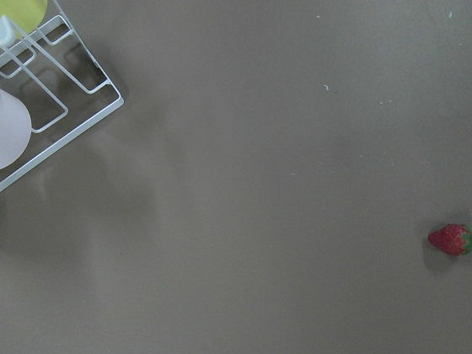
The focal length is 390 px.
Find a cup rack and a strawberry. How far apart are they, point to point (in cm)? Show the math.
Cup rack: at (34, 102), depth ≈ 44.8 cm
Strawberry: at (452, 239), depth ≈ 36.9 cm
Gap across the image ≈ 45.3 cm
Depth gap = 44.8 - 36.9 = 7.9 cm
Distance = √(gap across the image² + depth gap²) = √(45.3² + 7.9²) = 46.0 cm
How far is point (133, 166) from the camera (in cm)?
42.9
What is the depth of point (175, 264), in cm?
40.7
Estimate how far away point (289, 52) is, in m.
0.441
